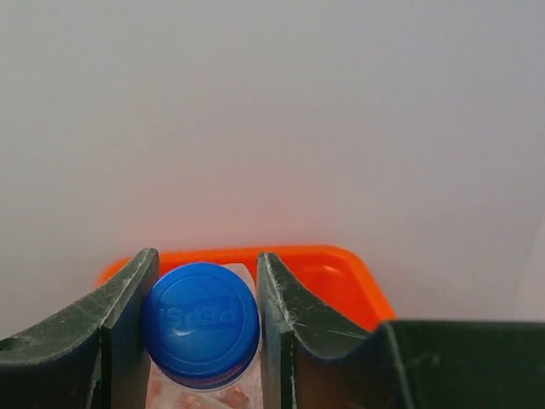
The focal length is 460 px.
Of pixel 482,138 and pixel 132,4, the more remote from the camera is pixel 482,138.
Of pixel 154,350 and pixel 125,170, the more remote from the camera is pixel 125,170.
Of pixel 499,199 and pixel 418,30, the more remote from the camera is pixel 499,199.
The camera sees pixel 430,255 at a depth of 61 cm.
